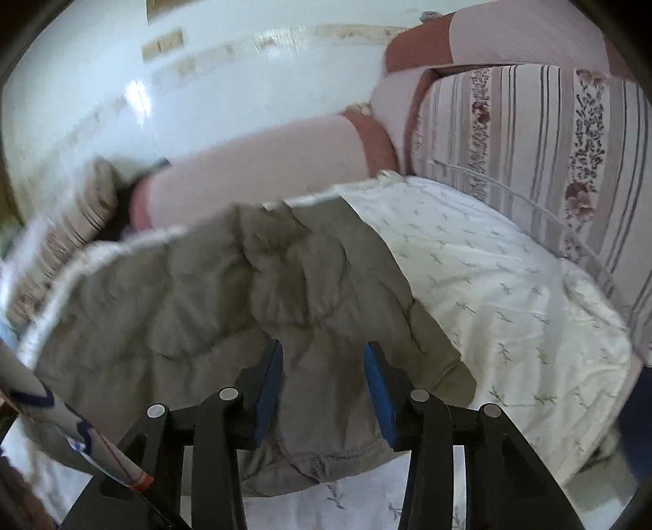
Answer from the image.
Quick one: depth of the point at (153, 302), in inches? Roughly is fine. about 8 inches
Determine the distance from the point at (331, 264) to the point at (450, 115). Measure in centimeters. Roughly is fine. about 52 centimeters
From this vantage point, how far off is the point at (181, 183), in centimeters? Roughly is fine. about 56 centimeters
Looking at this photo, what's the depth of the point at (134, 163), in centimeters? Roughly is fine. about 68 centimeters
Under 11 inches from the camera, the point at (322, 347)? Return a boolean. true
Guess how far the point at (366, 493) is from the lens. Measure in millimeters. about 132 millimeters
